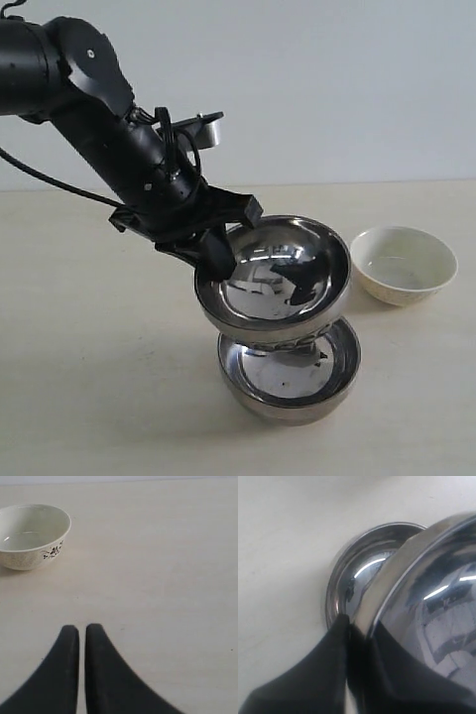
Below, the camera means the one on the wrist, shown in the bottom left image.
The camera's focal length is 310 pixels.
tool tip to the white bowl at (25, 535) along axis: 0.358 meters
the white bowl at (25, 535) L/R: Left
